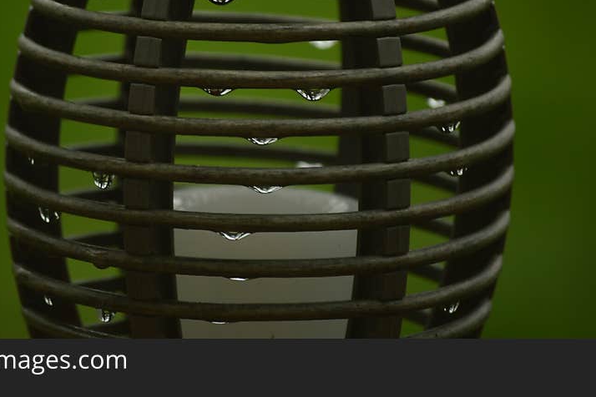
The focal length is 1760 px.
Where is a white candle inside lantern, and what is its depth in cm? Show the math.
Location: (265, 251)
Edges: (176, 248), (351, 276)
Apparent span = √((351 - 176)² + (276 - 248)²) = 177 px
True span ≈ 5.3 cm
Distance from the camera = focal length × true span / apparent span = 1760 × 5.3 / 177 = 52.7 cm
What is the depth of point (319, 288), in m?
0.517
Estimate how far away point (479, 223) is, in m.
0.512
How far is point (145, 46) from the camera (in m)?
0.468
